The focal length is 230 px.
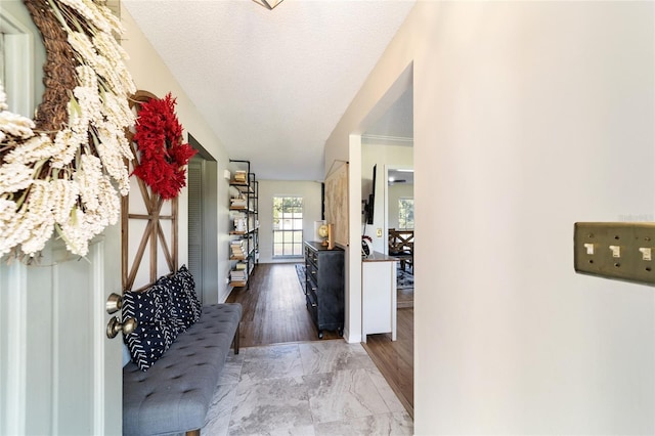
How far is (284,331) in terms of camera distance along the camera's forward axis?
9.27 ft

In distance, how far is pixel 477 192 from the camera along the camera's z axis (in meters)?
0.89

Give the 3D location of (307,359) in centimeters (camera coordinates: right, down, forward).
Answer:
(-19, 133, 220)

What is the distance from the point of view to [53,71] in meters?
0.52

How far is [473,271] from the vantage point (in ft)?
2.98

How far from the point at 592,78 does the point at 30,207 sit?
1.23 m

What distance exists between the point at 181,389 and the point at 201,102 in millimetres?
2435

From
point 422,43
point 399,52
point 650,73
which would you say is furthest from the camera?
point 399,52

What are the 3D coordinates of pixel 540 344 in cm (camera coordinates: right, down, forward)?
(61, 36, 67)

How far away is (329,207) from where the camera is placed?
3.47m

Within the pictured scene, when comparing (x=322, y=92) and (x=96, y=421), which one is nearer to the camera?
(x=96, y=421)

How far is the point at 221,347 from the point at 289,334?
1.28 metres

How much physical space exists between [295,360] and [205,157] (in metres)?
2.71

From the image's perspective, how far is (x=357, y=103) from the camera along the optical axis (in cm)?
221

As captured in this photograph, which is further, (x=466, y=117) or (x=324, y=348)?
(x=324, y=348)

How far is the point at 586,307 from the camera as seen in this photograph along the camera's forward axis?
565mm

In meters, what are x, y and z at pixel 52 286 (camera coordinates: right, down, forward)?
(-0.65, 0.16, 0.56)

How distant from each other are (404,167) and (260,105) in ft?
6.79

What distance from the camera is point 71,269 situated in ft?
2.01

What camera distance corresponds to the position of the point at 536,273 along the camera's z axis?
677 mm

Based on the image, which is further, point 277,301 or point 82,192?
point 277,301

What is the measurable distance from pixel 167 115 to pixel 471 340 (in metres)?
2.16

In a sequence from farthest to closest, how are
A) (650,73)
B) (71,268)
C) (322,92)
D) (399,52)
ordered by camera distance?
1. (322,92)
2. (399,52)
3. (71,268)
4. (650,73)
